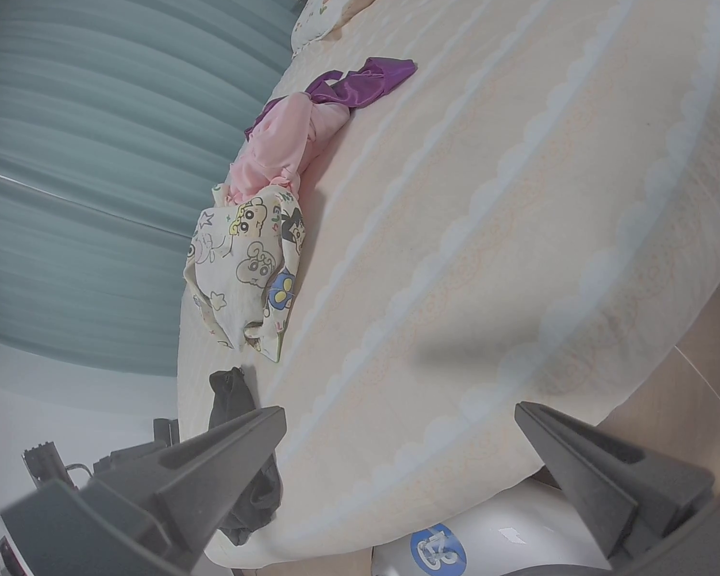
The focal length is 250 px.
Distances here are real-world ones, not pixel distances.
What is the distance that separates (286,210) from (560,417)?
0.827 feet

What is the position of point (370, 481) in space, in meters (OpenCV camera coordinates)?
(0.004, 0.135, 0.147)

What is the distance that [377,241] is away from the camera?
0.190 m

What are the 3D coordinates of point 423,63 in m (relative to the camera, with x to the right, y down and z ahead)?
(0.060, -0.238, 0.201)

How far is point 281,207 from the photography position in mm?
242

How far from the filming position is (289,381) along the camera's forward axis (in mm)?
247

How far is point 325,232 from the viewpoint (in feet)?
0.828

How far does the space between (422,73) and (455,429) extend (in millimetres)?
306

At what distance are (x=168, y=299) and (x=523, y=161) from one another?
2.340 metres

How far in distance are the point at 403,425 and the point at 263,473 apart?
0.210 m

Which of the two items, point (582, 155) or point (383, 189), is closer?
point (582, 155)

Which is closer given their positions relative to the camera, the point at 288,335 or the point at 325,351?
the point at 325,351

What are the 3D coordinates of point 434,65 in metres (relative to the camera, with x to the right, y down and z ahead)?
(0.067, -0.223, 0.188)

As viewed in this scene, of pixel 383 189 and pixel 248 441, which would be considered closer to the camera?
pixel 248 441

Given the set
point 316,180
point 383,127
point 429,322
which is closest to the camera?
point 429,322

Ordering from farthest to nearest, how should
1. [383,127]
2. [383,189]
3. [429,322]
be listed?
[383,127], [383,189], [429,322]

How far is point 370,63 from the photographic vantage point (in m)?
0.236

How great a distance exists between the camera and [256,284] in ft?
0.811

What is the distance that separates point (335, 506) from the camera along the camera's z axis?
0.544 feet

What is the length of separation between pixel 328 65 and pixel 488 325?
59.1 cm

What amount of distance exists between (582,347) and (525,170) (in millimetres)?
98

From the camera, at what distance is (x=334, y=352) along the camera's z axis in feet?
0.655

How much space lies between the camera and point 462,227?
137 mm
